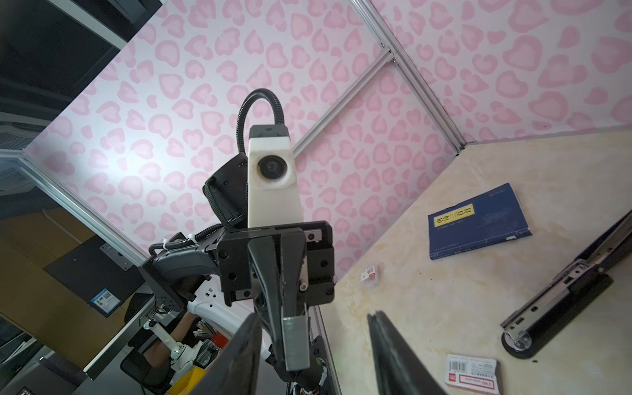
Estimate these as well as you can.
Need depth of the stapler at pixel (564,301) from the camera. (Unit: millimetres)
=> 292 millimetres.
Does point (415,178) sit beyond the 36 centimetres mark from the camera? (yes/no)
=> Yes.
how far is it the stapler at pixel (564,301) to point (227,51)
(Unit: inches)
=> 35.5 inches.
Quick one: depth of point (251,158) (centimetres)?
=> 15.4 centimetres.
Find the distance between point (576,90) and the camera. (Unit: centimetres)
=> 44.6 centimetres.
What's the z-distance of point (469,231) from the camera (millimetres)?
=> 479 millimetres.
